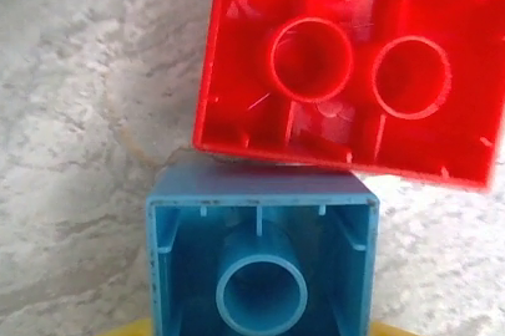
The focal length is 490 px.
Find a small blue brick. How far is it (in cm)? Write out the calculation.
Location: (263, 253)
Endpoints: (153, 311), (368, 311)
Size in the image = 368 - 153 = 215 px
Real size ≈ 3.1 cm
Distance from the camera = focal length * real size / size in the image = 490 * 3.1 / 215 = 7.1 cm
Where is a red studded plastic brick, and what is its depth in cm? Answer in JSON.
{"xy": [354, 62], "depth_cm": 7.8}
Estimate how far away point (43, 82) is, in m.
0.091
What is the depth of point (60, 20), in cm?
8.9
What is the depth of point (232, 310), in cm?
7.2
